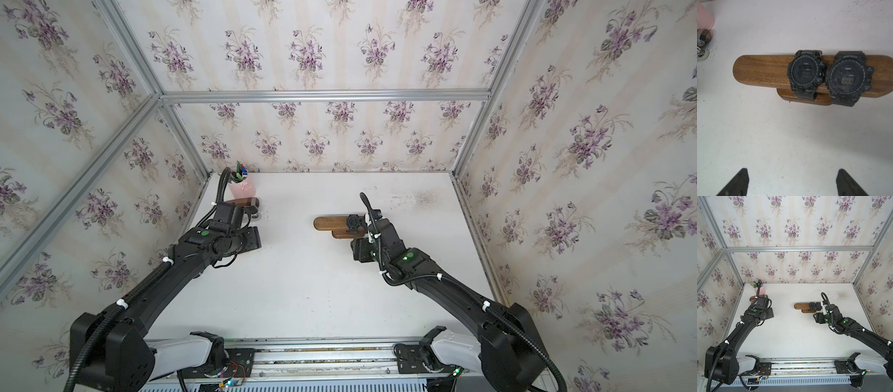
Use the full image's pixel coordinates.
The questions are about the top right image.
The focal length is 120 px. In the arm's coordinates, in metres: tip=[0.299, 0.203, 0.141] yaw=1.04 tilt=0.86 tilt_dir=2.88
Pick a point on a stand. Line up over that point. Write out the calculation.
Stand: at (765, 71)
Going straight down, the gripper lands at: (813, 164)
Error right in the image ≈ -0.061 m
Error up in the image ≈ 0.135 m
Image right, in the arm's axes = (cos(yaw), sin(yaw)) = (cos(1.04), sin(1.04)) = (0.506, 0.862)
Image up, in the arm's axes = (-sin(yaw), cos(yaw)) = (-0.862, 0.506)
Move = error right * image right + error up * image up = -0.061 * (0.506, 0.862) + 0.135 * (-0.862, 0.506) = (-0.147, 0.016) m
Target = tip + move = (0.299, 0.203) + (-0.147, 0.016) = (0.152, 0.219) m
Length of the move = sqrt((-0.147)^2 + 0.016^2) = 0.148 m
Lined up before the move (within 0.02 m)? 0.148 >= 0.02, so no
